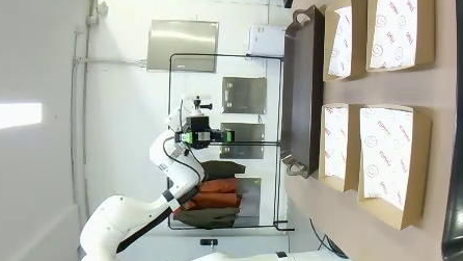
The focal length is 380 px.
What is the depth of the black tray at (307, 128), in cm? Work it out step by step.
Real size ≈ 41.3 cm
Opposite edges: (299, 173), (306, 10)
Apparent size = √((306 − 299)² + (173 − 10)²) = 163 px
Depth = focal length × real size ÷ apparent size = 380 × 41.3 ÷ 163 = 96.3 cm
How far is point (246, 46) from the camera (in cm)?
415.0
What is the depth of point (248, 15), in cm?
408.7
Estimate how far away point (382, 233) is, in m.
0.530
